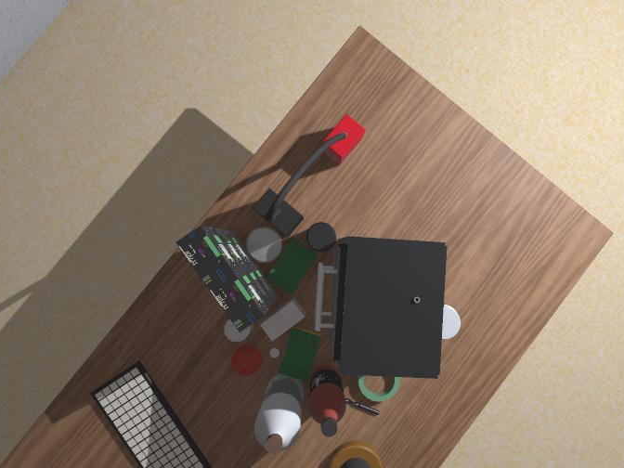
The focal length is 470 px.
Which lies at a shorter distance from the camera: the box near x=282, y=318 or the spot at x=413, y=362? spot at x=413, y=362
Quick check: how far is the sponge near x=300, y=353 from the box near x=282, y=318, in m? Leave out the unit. 0.11
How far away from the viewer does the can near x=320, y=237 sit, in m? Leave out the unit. 1.03
